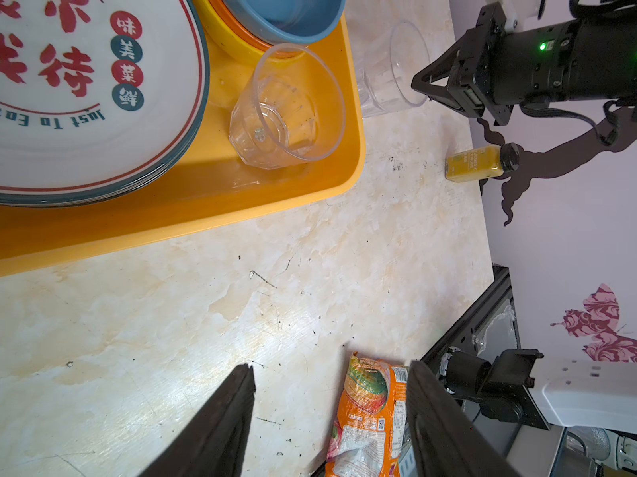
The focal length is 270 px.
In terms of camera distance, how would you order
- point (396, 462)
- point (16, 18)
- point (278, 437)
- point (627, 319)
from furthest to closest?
point (627, 319) > point (396, 462) > point (278, 437) > point (16, 18)

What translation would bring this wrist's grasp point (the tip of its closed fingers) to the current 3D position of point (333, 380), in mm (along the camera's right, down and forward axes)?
(18, 118, 244)

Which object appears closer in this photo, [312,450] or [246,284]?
[246,284]

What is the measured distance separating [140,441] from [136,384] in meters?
0.04

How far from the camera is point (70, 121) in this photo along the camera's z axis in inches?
6.95

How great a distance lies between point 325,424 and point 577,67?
16.07 inches

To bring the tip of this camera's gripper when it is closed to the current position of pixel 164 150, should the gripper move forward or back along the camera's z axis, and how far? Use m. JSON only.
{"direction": "forward", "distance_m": 0.096}

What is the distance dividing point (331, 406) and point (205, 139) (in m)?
0.32

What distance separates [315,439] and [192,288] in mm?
226

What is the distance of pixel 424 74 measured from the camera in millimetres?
299

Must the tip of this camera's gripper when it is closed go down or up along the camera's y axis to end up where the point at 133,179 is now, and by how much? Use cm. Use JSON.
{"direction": "up", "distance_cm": 8.5}

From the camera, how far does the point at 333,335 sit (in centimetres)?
34.0

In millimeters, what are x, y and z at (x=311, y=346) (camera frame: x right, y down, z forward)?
(-7, 119, 321)

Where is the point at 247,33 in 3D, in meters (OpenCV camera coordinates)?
(-0.053, -0.145, 0.197)

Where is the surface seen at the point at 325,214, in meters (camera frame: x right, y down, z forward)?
(0.009, -0.029, 0.331)

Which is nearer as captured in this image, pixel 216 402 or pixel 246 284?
pixel 216 402

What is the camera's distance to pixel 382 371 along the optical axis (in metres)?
0.35

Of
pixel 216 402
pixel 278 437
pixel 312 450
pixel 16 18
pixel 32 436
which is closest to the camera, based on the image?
pixel 216 402

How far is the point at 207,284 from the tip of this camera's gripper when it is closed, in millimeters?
190

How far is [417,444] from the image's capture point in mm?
85

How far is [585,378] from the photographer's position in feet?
1.02

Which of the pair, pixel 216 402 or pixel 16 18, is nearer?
pixel 216 402

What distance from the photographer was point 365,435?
12.68 inches

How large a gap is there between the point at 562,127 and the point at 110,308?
728mm

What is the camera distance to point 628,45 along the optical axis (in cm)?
17.0

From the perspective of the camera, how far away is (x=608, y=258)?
0.50m

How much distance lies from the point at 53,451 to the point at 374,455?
0.30m
